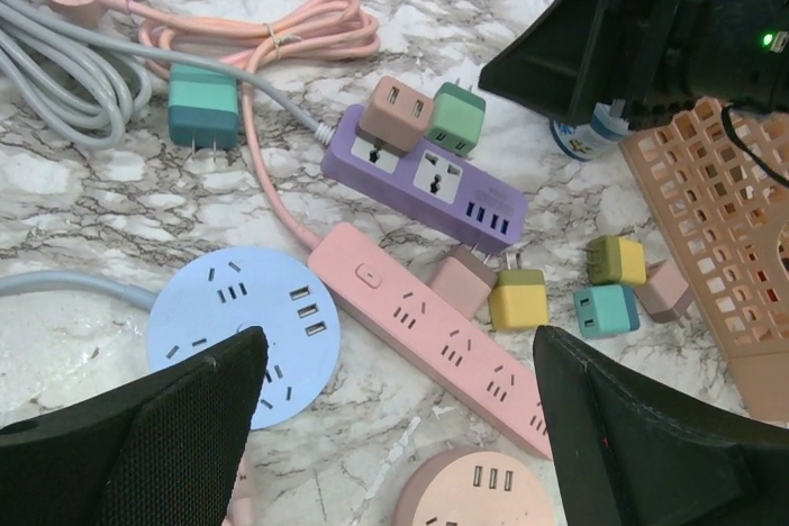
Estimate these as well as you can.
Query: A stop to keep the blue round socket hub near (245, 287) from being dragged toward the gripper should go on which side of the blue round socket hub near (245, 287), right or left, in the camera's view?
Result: right
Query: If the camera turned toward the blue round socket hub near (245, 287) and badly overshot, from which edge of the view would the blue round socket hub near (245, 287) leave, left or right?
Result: right
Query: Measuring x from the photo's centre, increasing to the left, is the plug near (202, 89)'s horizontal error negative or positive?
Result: positive
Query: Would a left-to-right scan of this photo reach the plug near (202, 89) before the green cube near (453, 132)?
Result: yes
